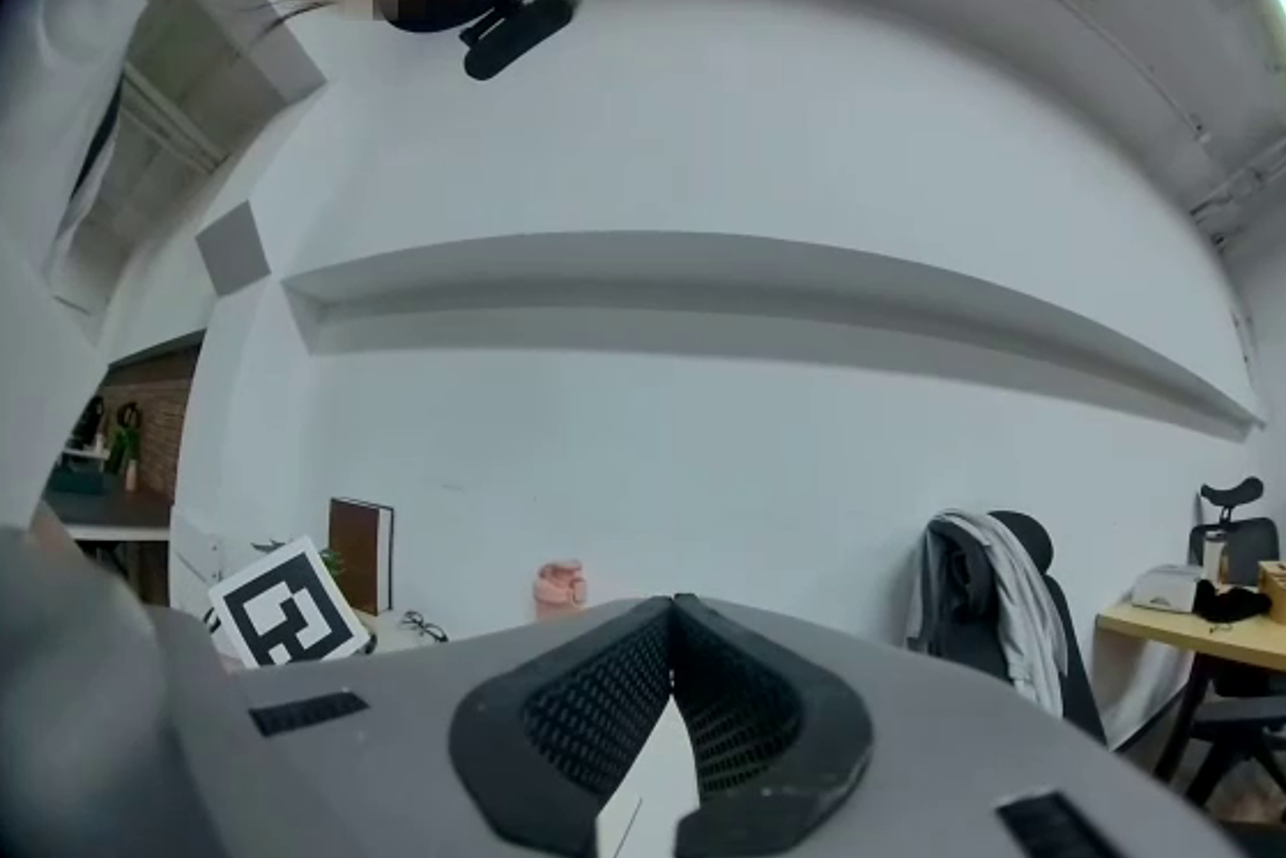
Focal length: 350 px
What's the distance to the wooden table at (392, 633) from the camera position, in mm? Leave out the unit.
477
